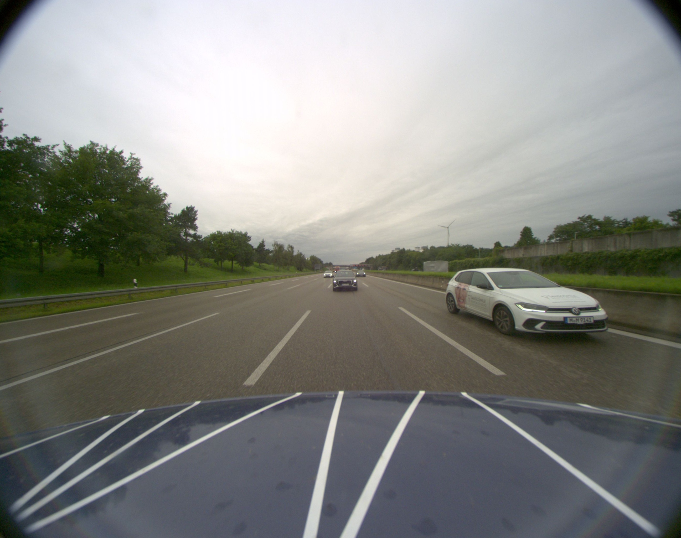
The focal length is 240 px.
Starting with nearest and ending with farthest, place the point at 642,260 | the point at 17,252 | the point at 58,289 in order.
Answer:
the point at 17,252
the point at 58,289
the point at 642,260

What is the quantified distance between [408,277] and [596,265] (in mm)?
30504

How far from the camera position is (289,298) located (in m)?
14.7

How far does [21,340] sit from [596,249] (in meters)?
53.1

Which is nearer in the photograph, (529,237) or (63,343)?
(63,343)

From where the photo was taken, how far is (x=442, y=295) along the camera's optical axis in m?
8.31

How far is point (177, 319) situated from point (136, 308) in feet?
18.0

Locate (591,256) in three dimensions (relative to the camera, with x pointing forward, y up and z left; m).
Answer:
(34.14, 2.11, -35.57)

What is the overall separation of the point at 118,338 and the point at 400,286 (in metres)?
17.4

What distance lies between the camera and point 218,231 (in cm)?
5076

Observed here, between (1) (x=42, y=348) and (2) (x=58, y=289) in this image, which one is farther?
(2) (x=58, y=289)

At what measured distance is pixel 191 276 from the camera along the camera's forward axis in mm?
37024

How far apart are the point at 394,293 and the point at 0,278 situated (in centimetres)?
2838

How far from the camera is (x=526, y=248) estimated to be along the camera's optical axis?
47.2 m

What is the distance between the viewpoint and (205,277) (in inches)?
1562

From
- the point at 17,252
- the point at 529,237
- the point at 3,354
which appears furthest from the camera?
the point at 529,237

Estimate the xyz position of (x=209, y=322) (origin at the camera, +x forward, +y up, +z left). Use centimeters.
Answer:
(822, -174, 454)

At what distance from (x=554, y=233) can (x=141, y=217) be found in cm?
7879

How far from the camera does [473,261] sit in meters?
64.7

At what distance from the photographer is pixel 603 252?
3263 centimetres

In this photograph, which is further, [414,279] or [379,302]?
[414,279]

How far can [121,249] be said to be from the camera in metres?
22.0

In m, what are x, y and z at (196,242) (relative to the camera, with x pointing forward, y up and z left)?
(36.43, 4.39, 22.19)
